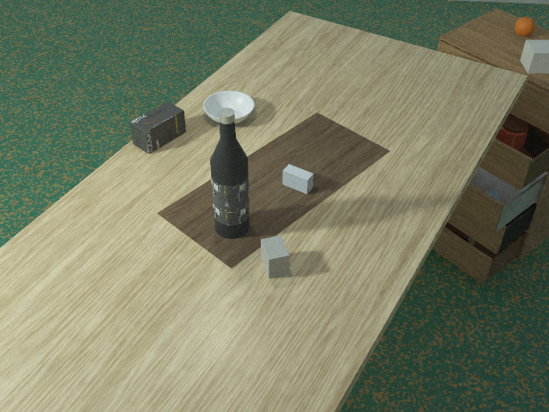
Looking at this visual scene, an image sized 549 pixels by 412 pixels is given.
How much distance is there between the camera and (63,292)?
1.363 metres

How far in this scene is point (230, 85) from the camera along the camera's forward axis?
1925 mm

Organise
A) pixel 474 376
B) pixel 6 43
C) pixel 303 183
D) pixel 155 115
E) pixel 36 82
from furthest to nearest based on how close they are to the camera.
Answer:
1. pixel 6 43
2. pixel 36 82
3. pixel 474 376
4. pixel 155 115
5. pixel 303 183

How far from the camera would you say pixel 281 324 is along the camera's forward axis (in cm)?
130.7

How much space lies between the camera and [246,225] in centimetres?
147.3

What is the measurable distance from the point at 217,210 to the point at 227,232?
0.187 ft

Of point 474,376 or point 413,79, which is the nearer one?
point 413,79

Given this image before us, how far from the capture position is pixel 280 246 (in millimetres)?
1383

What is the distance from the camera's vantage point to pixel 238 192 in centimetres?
139.3

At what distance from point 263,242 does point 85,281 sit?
368 mm

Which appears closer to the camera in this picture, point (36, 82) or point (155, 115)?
point (155, 115)

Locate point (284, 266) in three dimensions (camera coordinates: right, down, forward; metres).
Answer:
(0.020, 0.122, 1.383)

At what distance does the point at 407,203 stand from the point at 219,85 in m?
0.670

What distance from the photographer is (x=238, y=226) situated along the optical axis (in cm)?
145.4

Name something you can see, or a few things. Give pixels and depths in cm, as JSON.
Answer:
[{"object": "box", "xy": [158, 127], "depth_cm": 167.1}, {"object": "bowl", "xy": [229, 100], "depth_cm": 183.6}]

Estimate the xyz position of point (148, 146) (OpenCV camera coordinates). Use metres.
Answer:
(-0.307, -0.146, 1.676)

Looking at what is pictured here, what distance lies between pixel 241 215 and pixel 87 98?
2033 millimetres

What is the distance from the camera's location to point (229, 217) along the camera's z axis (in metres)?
1.432
